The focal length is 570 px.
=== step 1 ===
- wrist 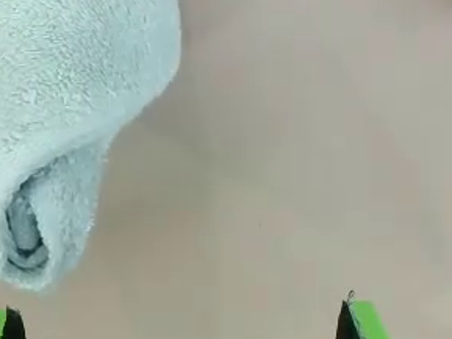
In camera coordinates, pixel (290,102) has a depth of 315 mm.
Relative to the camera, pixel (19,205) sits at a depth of 118 mm.
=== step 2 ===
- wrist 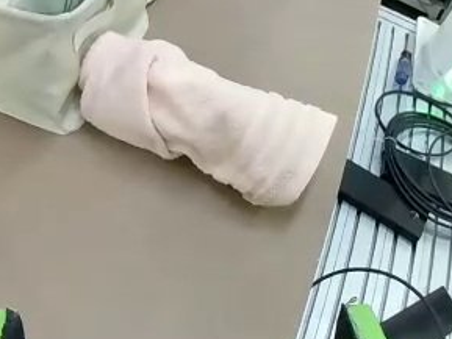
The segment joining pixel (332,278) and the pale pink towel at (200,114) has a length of 312 mm.
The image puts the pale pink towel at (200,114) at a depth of 488 mm.
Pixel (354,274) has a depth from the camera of 703 mm.
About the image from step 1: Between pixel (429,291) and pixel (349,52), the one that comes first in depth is pixel (349,52).
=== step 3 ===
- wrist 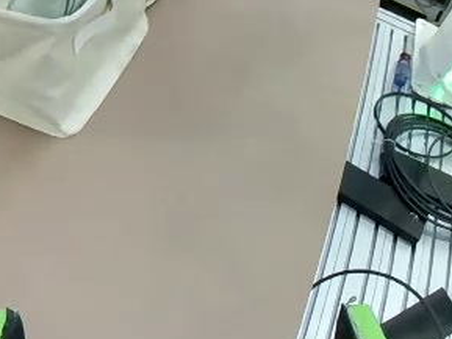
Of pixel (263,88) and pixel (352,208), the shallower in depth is pixel (263,88).
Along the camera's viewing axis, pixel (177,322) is 455 mm out.
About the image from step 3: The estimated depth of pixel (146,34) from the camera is 657 mm.
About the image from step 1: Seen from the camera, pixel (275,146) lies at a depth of 322 mm.
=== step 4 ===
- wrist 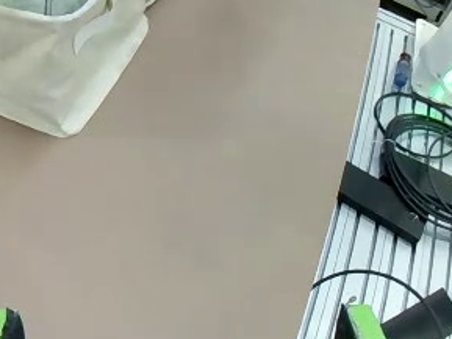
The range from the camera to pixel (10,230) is 464 mm.
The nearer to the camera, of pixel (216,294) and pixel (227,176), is pixel (216,294).
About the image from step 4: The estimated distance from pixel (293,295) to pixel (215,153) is 166 mm.
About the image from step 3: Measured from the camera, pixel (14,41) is 455 mm away.
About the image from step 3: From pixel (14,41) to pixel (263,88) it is 297 mm.
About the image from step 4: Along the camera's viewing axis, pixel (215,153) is 572 mm out.
